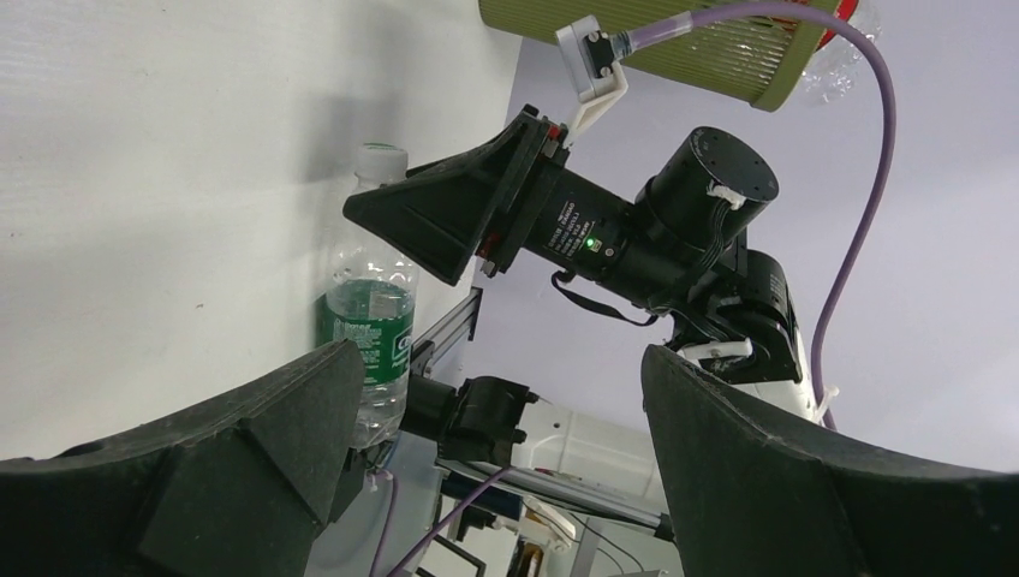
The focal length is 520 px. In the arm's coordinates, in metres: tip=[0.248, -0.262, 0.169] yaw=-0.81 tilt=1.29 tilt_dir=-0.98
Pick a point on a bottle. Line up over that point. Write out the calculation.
Bottle: pixel (369, 297)
Where the gripper would land: (39, 223)
Gap right in the picture ≈ 0.083 m
Gap up in the picture ≈ -0.173 m
Picture right, in the arm's axes = (cos(yaw), sin(yaw)) = (cos(-0.81), sin(-0.81)) = (0.689, -0.724)
Picture up, in the arm's axes = (-sin(yaw), cos(yaw)) = (0.724, 0.689)
Move = gap right * picture right + gap up * picture up = 0.083 * (0.689, -0.724) + (-0.173) * (0.724, 0.689) = (-0.068, -0.179) m
New position = tip + move = (0.248, -0.262) + (-0.068, -0.179) = (0.180, -0.441) m
Distance to move = sqrt((-0.068)^2 + (-0.179)^2) = 0.191 m
Lined up before the move (within 0.02 m)? 0.191 >= 0.02, so no
